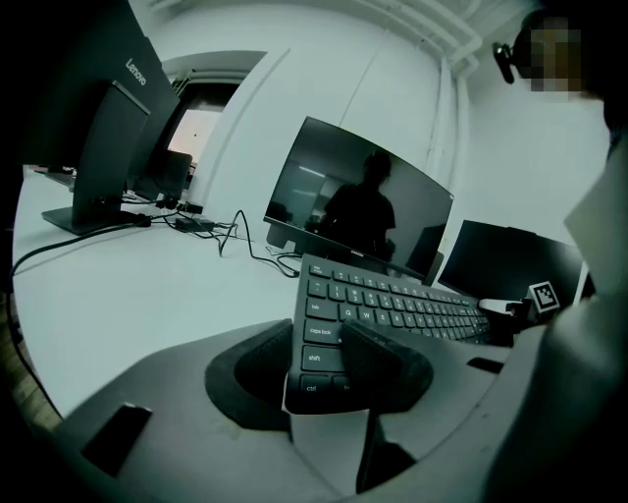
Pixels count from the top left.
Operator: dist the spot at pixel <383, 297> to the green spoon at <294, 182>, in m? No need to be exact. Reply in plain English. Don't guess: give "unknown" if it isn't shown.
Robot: unknown
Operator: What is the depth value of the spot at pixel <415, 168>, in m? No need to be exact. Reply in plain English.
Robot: Roughly 0.42 meters.
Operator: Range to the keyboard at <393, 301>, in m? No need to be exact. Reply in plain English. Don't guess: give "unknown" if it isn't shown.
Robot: The camera is 0.12 meters from the keyboard at <393, 301>.
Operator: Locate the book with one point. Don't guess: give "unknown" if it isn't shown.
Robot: unknown
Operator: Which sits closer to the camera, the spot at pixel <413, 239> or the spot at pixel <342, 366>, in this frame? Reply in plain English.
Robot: The spot at pixel <342, 366> sits closer.
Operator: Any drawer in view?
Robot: No
